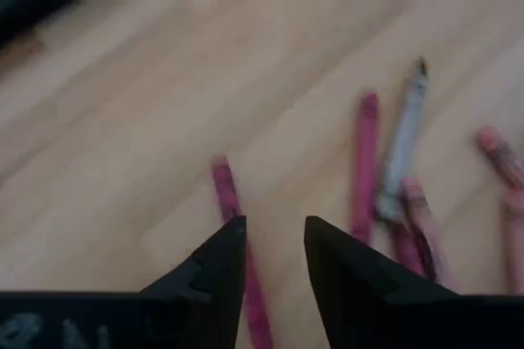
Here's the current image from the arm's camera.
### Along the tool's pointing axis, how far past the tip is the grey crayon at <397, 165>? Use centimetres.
4.0

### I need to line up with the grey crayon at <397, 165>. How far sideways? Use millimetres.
right 57

